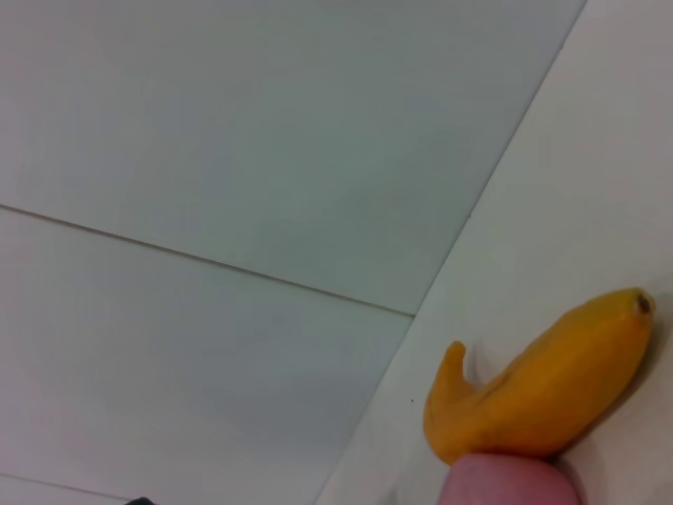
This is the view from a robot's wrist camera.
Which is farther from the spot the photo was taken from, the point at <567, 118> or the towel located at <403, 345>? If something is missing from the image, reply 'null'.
null

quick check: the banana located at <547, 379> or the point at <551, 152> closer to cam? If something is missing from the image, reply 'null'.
The banana located at <547, 379>

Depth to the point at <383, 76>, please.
16.7 inches

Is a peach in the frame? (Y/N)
Y

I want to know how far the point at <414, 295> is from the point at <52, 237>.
11.9 inches

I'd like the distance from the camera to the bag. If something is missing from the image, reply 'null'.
null

